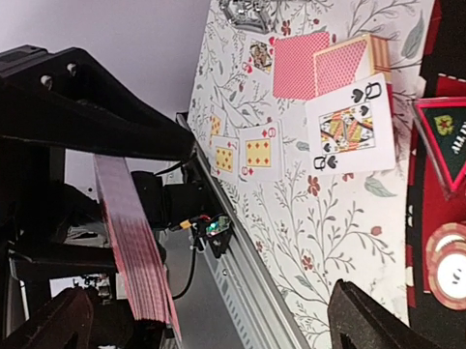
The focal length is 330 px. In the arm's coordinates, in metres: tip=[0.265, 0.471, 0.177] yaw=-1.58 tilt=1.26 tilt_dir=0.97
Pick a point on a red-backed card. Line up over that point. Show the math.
Red-backed card: pixel (293, 75)
Spot straight below the gripper: (448, 236)
Offset right in the picture ≈ -0.162 m
Offset up in the picture ≈ 0.139 m
Picture right, in the arm's axes = (cos(yaw), sin(yaw)) = (cos(-1.58), sin(-1.58)) = (-0.009, -1.000)
Picture up, in the arm's axes = (-sin(yaw), cos(yaw)) = (1.000, -0.009)
Move = offset right · picture right + offset up · picture up = -0.162 · (-0.009, -1.000) + 0.139 · (1.000, -0.009) = (0.140, 0.161) m
New position = tip + move = (0.265, 0.471) + (0.140, 0.161) = (0.405, 0.632) m
Distance to move = √(0.140² + 0.161²) = 0.213 m
Lined up before the move (within 0.02 m)? 0.213 ≥ 0.02, so no
